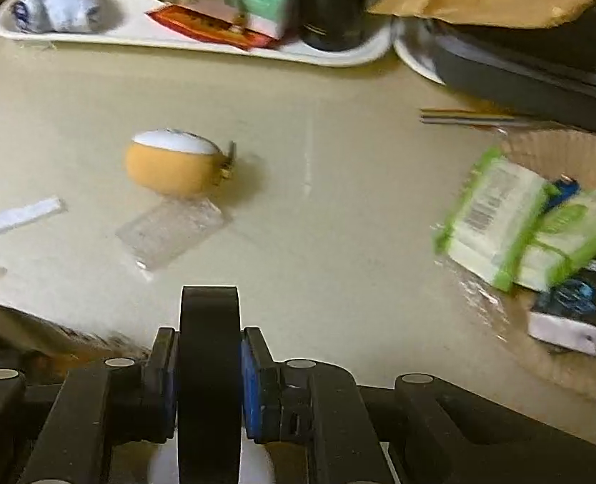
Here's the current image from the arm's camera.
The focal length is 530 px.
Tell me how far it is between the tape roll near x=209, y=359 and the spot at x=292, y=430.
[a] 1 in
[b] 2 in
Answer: a
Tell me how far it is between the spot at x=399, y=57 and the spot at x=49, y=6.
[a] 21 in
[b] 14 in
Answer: b
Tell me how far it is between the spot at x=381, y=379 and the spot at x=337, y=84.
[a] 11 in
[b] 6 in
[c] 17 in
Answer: a
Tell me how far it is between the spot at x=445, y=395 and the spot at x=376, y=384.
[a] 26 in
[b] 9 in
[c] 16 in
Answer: b
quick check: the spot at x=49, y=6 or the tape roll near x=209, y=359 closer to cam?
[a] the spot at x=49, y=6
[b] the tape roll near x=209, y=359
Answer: b
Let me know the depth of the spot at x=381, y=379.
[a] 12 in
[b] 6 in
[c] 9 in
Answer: a
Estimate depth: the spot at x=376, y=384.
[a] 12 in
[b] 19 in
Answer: a
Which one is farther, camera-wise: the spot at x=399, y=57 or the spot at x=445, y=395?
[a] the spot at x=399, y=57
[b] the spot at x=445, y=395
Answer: a
